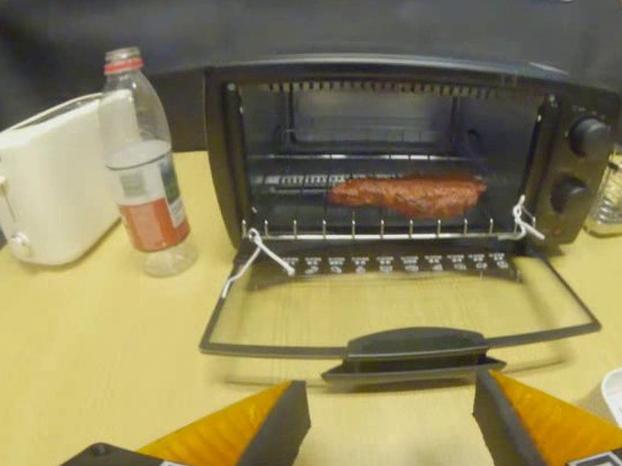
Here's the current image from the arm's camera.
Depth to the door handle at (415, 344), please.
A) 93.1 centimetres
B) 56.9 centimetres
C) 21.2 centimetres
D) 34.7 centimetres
C
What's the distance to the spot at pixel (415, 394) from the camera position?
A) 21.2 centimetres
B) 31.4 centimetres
A
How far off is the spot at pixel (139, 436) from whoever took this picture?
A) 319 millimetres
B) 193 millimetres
B
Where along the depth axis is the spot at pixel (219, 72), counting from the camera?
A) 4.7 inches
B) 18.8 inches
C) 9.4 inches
C
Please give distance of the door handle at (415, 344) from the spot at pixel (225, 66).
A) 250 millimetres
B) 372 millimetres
A
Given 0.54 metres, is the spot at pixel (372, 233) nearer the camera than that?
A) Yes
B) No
A
